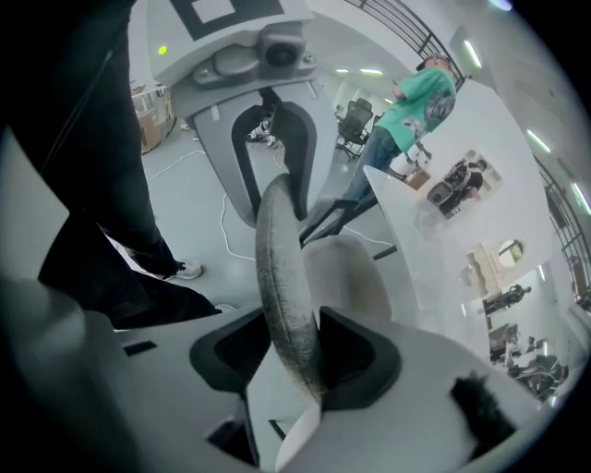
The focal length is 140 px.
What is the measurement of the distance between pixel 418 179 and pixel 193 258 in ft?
13.743

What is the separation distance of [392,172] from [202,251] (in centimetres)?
376.9

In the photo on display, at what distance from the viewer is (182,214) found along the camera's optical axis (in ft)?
2.847

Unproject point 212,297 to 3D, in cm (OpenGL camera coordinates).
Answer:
(-49.1, -34.8, -69.1)

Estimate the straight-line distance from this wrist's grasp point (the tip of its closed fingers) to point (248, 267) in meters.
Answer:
0.815

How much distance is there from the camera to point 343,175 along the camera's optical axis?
6.608 feet

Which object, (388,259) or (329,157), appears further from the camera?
(388,259)

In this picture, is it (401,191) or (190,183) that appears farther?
(190,183)

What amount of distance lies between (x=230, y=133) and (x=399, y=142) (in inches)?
44.24

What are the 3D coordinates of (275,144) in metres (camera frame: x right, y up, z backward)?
(-0.322, 1.337, -1.780)

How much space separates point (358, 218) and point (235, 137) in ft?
5.158

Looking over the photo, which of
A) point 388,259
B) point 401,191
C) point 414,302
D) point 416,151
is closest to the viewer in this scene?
point 414,302

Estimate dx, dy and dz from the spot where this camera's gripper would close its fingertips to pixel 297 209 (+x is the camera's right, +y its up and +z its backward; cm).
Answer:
(0.7, 7.6, -0.8)

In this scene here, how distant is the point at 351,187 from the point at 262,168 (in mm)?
995

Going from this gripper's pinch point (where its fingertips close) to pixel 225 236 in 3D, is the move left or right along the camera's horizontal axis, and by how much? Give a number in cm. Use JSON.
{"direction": "left", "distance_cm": 49.4}

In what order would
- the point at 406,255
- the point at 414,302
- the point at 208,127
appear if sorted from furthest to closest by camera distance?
the point at 406,255
the point at 414,302
the point at 208,127

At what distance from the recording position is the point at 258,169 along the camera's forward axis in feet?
4.740

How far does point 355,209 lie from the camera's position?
50.9cm

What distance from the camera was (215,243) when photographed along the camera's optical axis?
33.51 inches

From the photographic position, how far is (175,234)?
31.00 inches

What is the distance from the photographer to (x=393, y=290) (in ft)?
3.710

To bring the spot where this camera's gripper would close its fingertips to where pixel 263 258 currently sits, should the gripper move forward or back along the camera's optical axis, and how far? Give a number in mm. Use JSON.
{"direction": "back", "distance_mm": 23}

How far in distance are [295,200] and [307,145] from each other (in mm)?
43

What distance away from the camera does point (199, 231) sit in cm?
85.2

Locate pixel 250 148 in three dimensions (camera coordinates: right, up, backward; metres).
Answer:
(-0.629, 1.182, -1.615)

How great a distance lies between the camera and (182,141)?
1290 mm

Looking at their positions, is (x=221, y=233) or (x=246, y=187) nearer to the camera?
(x=246, y=187)
